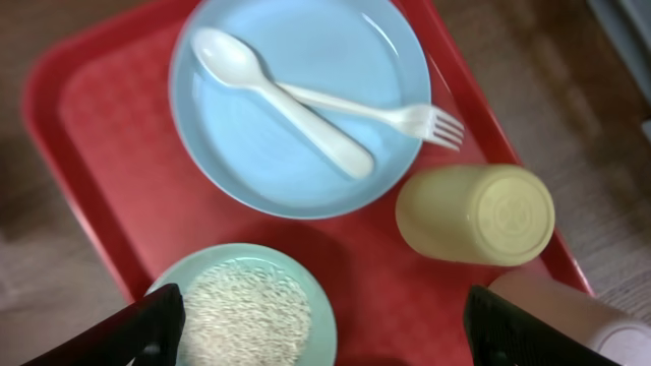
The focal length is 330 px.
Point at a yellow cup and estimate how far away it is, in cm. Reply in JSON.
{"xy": [473, 216], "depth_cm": 17.6}
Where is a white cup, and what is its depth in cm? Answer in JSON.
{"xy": [580, 309], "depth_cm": 19.7}
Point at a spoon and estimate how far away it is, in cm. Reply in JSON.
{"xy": [286, 106], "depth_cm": 24.2}
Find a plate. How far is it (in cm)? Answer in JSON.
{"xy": [255, 153], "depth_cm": 24.4}
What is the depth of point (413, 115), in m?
0.241
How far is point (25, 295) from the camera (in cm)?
22.7
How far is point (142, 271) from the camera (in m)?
0.234
